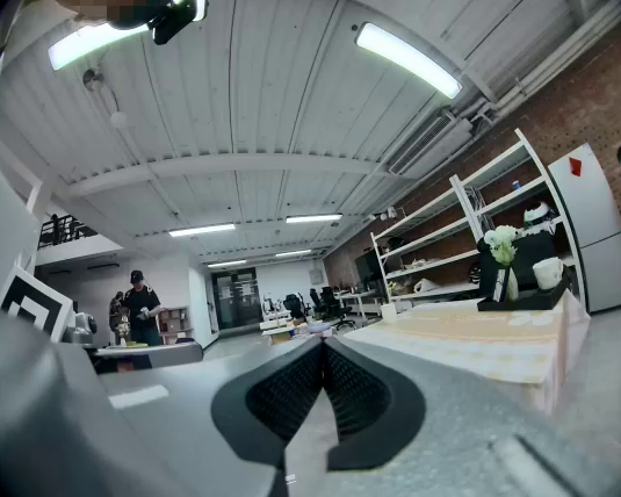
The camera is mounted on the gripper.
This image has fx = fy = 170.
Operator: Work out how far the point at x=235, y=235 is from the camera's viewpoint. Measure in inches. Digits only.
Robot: 170.9
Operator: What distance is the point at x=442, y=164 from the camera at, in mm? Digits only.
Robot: 2251
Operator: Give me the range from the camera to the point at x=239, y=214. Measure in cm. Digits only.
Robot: 347.0
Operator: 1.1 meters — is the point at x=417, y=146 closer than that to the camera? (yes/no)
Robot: no
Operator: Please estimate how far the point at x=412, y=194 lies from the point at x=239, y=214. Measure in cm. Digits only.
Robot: 350.0
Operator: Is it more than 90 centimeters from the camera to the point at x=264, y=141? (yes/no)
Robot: yes
